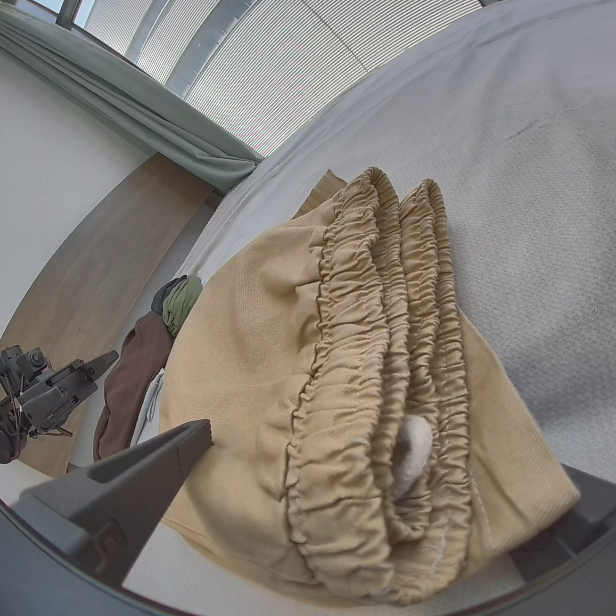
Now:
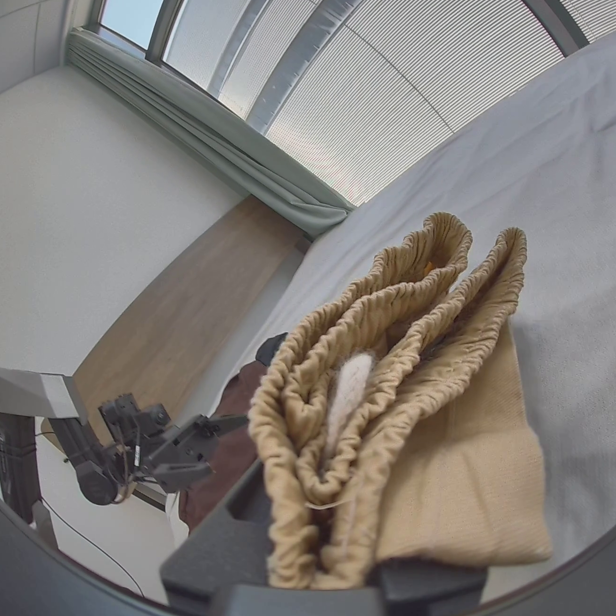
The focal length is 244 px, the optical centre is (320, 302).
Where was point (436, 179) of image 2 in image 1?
[329, 117]
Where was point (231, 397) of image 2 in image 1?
[127, 350]
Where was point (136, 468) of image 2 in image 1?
[27, 420]
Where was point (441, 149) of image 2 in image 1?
[345, 93]
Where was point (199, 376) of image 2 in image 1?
[111, 344]
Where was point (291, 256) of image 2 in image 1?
[200, 213]
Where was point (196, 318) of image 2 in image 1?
[103, 284]
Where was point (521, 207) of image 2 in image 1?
[379, 115]
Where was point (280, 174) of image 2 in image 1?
[185, 128]
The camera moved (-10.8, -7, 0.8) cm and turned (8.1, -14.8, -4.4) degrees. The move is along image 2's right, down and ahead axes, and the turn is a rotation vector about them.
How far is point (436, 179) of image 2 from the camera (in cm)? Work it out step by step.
Match in image 1: (329, 117)
Lens distortion: too large to triangulate
Estimated depth ≈ 58.8 cm
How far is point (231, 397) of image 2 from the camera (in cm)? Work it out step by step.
Match in image 1: (127, 350)
Lens distortion: too large to triangulate
Estimated depth ≈ 52.2 cm
